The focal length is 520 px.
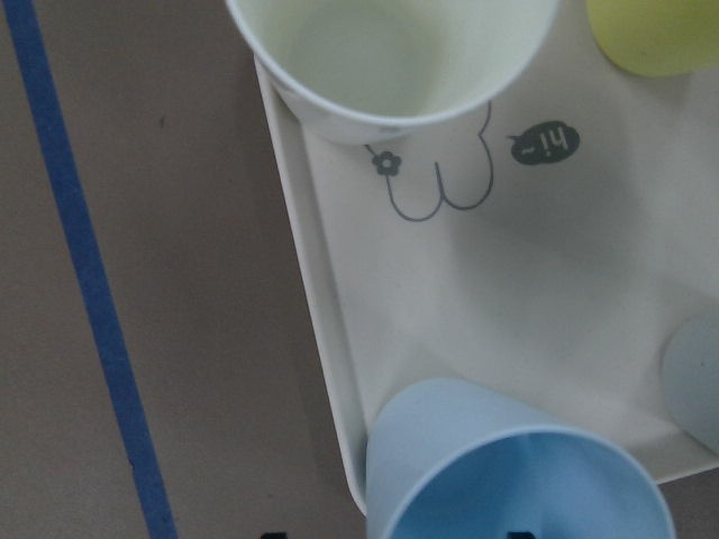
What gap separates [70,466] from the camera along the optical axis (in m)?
0.19

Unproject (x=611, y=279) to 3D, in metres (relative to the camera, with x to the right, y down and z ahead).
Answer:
(0.102, 0.003, 0.212)

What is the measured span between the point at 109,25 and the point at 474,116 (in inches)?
5.41

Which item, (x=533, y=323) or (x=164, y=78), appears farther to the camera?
(x=533, y=323)

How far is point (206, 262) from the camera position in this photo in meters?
0.19

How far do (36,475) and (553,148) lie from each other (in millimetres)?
231

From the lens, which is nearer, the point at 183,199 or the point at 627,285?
the point at 183,199

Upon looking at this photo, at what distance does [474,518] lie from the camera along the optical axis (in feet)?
0.64

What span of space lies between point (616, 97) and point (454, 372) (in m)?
0.13

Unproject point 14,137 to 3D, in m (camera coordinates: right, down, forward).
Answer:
(-0.123, -0.048, 0.184)

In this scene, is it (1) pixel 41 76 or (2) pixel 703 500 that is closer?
(1) pixel 41 76

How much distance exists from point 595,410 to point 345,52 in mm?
173

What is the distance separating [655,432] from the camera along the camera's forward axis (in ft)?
0.72

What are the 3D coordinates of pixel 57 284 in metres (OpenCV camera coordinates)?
(-0.109, 0.004, 0.188)

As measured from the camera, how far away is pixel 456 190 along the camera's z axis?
20.2cm

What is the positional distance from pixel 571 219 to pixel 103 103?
0.595 ft

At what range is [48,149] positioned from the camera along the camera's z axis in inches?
7.31

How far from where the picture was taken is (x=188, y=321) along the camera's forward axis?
194 mm

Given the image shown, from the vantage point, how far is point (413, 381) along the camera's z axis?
204mm

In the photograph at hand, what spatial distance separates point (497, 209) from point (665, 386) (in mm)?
102

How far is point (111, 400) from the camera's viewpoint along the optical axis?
0.631 feet
